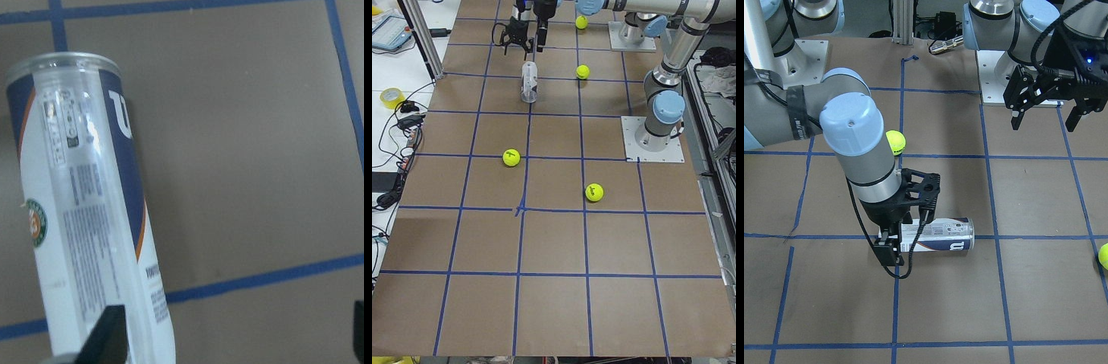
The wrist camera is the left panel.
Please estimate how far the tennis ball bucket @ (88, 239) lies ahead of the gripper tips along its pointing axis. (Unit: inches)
2.1 in
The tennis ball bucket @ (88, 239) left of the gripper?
yes
